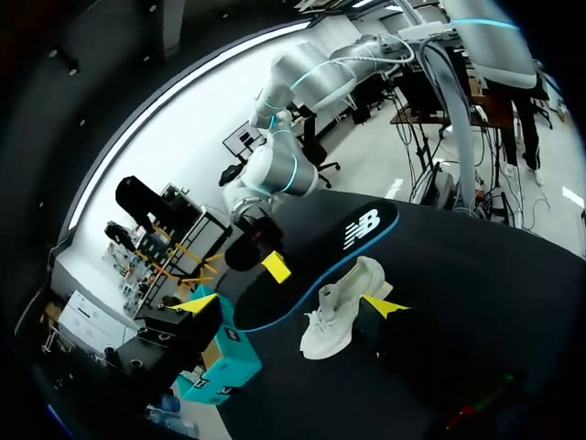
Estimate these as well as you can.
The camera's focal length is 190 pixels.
farther of the insole at (320, 266) and the shoe at (339, 311) ... the shoe
camera depth of the point at (281, 325) ... 0.549 metres
the point at (214, 135) depth estimate ... 2.756 metres
